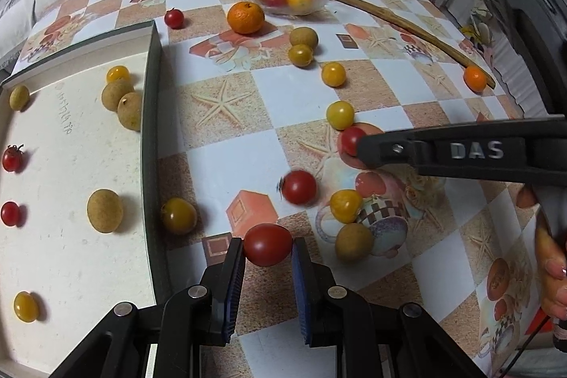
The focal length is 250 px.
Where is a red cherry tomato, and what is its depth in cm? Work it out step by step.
Position in the image: (266, 243)
Edges: (243, 245), (292, 245)
Size in the image = 292 − 243 = 49 px
Physical size ≈ 2.3 cm
Depth = focal length × physical size / size in the image = 250 × 2.3 / 49 = 11.7 cm
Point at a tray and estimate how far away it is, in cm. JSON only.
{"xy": [78, 149], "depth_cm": 15.2}
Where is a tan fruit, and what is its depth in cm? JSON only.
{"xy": [129, 109], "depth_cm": 14.4}
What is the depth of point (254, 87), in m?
0.192
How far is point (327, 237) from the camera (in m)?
0.156
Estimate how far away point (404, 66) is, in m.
0.232
